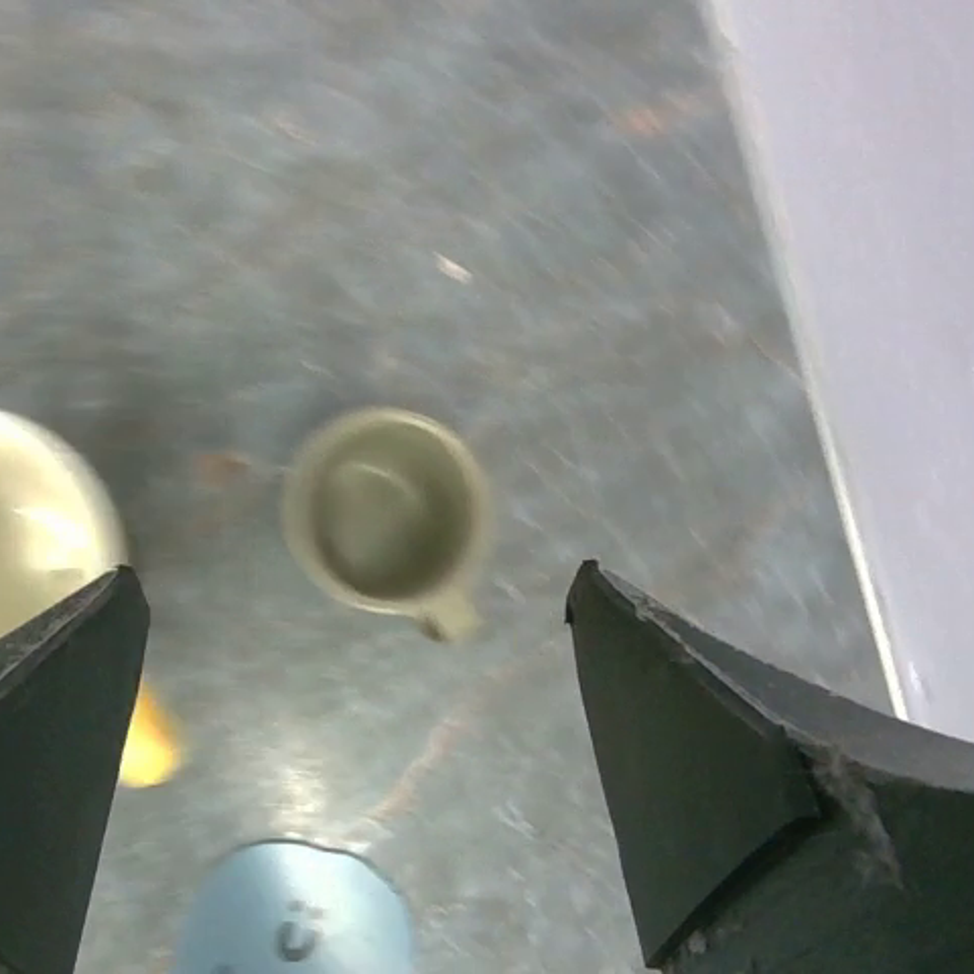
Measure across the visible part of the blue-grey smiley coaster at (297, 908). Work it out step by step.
Real size ≈ 7.6 cm
Edges: (193, 907), (404, 907)
Size in the image = 404 - 193 = 211 px
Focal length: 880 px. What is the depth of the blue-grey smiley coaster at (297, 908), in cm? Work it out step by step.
Distance = focal length * real size / size in the image = 880 * 7.6 / 211 = 31.7 cm
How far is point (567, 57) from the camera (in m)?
0.378
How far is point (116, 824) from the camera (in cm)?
30.6
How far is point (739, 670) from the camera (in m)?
0.099
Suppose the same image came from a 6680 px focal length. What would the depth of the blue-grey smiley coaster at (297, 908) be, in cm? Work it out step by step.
Distance = focal length * real size / size in the image = 6680 * 7.6 / 211 = 240.6 cm
